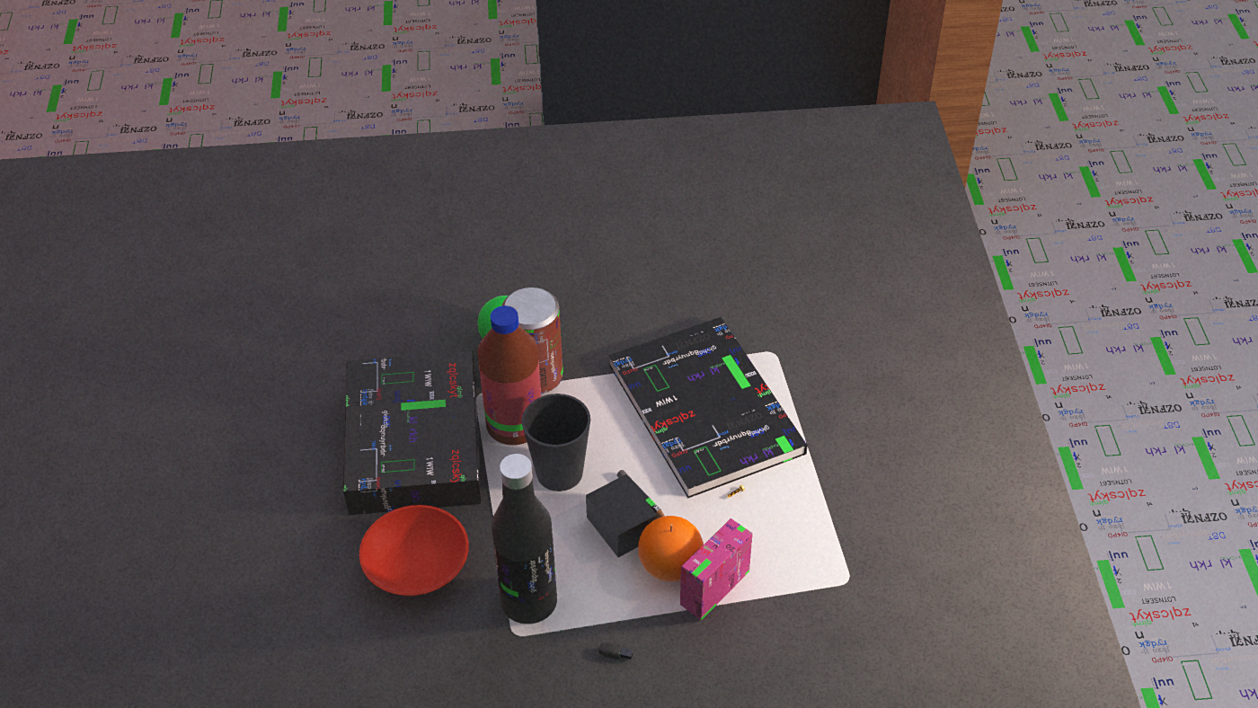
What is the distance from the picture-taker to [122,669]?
5.348 ft

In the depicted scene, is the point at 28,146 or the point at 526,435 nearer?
the point at 526,435

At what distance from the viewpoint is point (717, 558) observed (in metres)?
1.627

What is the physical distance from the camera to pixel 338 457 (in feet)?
5.949

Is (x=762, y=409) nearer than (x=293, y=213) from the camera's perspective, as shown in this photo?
Yes

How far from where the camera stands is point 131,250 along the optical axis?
2.044 metres

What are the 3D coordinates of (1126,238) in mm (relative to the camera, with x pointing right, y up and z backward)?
(1041, 242, -3313)

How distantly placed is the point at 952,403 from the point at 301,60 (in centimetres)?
232.9

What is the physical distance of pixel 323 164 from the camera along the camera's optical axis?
84.71 inches

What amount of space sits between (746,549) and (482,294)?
1.734 feet

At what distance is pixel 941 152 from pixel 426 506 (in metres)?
0.893

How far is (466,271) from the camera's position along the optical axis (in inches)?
79.23

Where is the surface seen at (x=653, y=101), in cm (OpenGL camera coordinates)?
(5.4, 54.8, -344.2)

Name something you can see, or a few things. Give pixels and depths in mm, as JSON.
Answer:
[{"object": "box", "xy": [715, 569], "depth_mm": 1619}, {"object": "plug", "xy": [615, 650], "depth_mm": 1628}]

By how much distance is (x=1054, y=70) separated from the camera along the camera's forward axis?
3.690m

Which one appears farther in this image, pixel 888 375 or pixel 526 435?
pixel 888 375

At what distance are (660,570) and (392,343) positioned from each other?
1.591 ft

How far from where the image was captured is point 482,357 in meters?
1.736
